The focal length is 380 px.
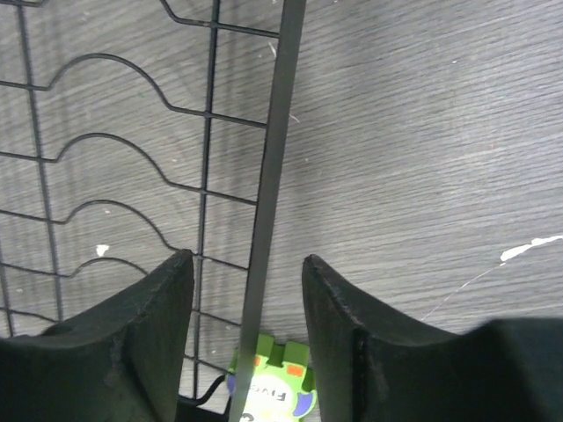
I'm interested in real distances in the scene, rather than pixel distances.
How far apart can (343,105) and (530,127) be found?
0.080 m

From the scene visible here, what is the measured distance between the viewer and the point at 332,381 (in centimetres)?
9.3

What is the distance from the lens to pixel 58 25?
183mm

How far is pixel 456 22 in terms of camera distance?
0.161 meters

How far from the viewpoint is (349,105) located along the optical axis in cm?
17.8

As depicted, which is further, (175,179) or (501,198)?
(175,179)

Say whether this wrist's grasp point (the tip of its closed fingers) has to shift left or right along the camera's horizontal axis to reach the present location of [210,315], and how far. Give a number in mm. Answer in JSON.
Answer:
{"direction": "left", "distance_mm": 31}

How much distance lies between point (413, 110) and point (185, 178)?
0.388ft

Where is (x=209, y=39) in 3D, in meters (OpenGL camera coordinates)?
(-0.034, 0.080, -0.176)

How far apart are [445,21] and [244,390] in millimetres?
218

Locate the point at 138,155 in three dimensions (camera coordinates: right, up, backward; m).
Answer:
(-0.078, 0.030, -0.202)

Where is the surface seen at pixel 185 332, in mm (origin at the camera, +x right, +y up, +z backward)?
(-32, -41, -124)

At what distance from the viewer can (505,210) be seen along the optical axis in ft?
0.608

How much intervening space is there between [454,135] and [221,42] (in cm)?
11.5

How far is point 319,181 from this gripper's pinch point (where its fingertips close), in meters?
0.065

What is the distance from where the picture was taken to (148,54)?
0.599ft

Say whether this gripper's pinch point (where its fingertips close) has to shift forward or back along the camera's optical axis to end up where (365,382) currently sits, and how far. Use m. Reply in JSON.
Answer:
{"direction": "back", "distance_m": 0.082}

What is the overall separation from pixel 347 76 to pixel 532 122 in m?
0.082

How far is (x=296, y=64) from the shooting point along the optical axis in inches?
6.89

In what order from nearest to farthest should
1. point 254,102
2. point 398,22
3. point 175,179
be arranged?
1. point 398,22
2. point 254,102
3. point 175,179

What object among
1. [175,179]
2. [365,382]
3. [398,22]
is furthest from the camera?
[175,179]

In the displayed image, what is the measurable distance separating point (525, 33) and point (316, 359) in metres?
0.152

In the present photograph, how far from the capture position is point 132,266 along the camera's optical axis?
23.0 cm

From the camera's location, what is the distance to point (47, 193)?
0.220 m

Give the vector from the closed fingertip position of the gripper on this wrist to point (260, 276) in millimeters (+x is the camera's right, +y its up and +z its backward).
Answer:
(2, -17, -66)

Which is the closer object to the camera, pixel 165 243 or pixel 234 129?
pixel 234 129

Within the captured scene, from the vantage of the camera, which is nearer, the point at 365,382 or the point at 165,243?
the point at 365,382
